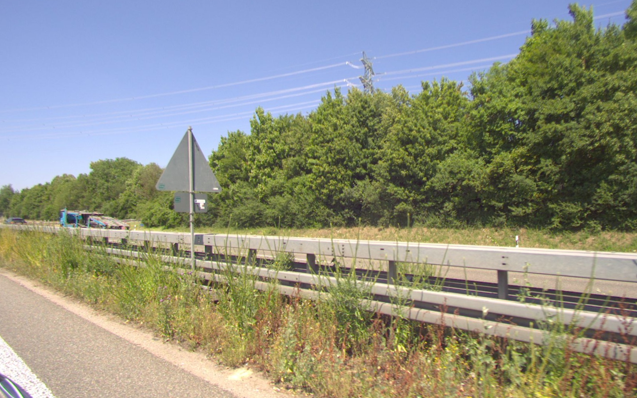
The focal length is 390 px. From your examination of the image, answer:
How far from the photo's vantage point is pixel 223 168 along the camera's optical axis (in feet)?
158

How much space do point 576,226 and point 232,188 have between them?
33414mm

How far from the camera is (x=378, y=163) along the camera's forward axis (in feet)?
103

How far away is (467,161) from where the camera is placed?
27.0 m

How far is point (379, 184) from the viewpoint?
3024cm

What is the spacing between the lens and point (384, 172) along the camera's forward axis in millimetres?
30517

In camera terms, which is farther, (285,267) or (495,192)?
(495,192)

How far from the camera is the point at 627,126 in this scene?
64.4 ft

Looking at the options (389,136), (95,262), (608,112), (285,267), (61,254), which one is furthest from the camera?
(389,136)

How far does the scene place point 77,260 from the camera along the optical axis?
8.44 m

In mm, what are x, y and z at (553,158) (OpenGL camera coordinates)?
(13897, 2329, -22575)

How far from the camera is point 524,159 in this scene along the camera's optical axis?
24200mm

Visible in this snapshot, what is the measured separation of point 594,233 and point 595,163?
397 centimetres

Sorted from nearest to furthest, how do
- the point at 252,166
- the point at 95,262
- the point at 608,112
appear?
the point at 95,262
the point at 608,112
the point at 252,166

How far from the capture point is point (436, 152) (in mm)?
28625

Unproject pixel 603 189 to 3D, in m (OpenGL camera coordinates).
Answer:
(15.56, 0.53, -20.72)

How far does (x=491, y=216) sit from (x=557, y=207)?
415 cm

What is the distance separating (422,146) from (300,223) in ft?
47.0

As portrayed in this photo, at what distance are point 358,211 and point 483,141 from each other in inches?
466

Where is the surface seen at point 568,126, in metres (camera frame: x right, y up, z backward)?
(14.09, 4.00, -21.59)

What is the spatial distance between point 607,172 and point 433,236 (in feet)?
35.8

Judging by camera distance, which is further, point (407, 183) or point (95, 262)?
point (407, 183)

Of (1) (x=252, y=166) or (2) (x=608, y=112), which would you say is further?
(1) (x=252, y=166)
